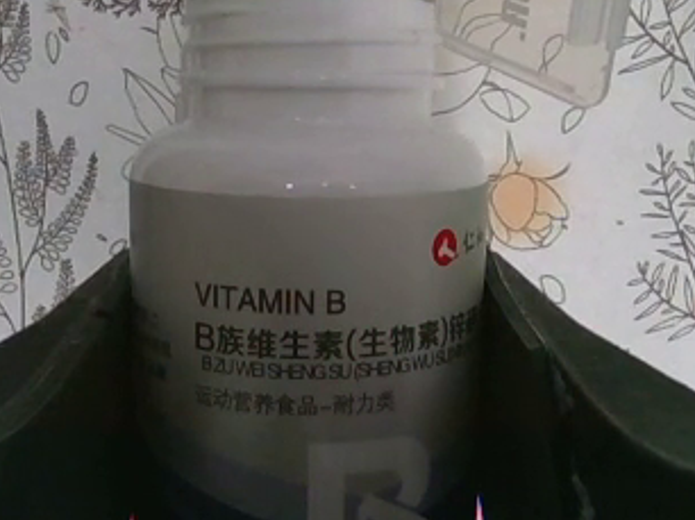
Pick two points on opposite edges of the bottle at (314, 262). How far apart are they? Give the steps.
Actual size ~ 4.6 cm
Edge pixels: (132, 262), (484, 262)
Size in pixels = 484 - 132 = 352 px
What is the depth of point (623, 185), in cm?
18.5
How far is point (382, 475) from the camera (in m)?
0.107
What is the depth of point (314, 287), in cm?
10.4
